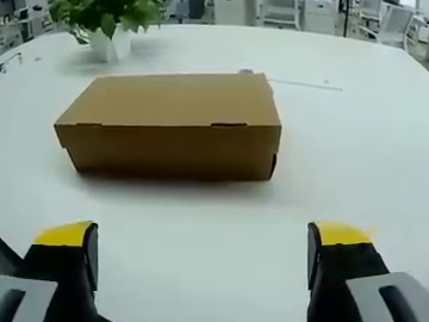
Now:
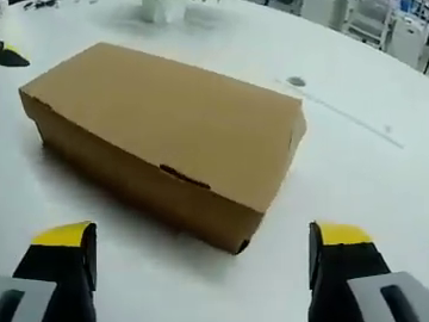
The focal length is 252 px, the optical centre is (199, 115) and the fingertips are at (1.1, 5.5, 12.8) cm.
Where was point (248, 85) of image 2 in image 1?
[222, 74]
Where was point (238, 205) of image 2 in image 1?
[268, 127]
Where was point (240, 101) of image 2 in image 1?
[229, 84]
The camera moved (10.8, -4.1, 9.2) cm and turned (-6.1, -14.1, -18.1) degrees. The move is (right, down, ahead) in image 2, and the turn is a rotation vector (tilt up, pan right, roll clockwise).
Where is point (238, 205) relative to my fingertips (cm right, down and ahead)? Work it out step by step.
Same point in image 1: (268, 127)
Lens distortion: small
With the camera's turn undone = (268, 127) rotated by (6.1, 14.1, 18.1) degrees = (336, 134)
Shift in x = 336 - 238 = 98 px
Pixels from centre = 336 - 199 = 137 px
Depth = (focal length * move right - pixels from centre * move ahead) / shift = (252 * 10.8 - 137 * 9.2) / 98 = (2721.6 - 1260.4) / 98 = 1461.2 / 98 = 14.9 cm
Right of the camera ≈ 2.4 cm
Down from the camera ≈ 5.6 cm
Offset = (right, down, depth) - fingertips = (2.4, 5.6, 14.9) - (1.1, 5.5, 12.8) = (1.3, 0.1, 2.1) cm
Between the fingers? no
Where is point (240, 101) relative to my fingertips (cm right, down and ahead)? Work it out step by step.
Same point in image 1: (229, 84)
Lens distortion: small
With the camera's turn undone = (229, 84) rotated by (6.1, 14.1, 18.1) degrees = (309, 76)
Shift in x = 309 - 240 = 69 px
Pixels from centre = 309 - 199 = 110 px
Depth = (focal length * move right - pixels from centre * move ahead) / shift = (252 * 10.8 - 110 * 9.2) / 69 = (2721.6 - 1012) / 69 = 1709.6 / 69 = 24.8 cm
Right of the camera = (x - centre x) * depth / focal length = (240 - 199) * 24.8 / 252 = 4.0 cm
Down from the camera = (y - centre y) * depth / focal length = (101 - 115) * 24.8 / 252 = -1.4 cm
Offset = (right, down, depth) - fingertips = (4.0, -1.4, 24.8) - (1.1, 5.5, 12.8) = (2.9, -6.9, 12.0) cm
Between the fingers? no
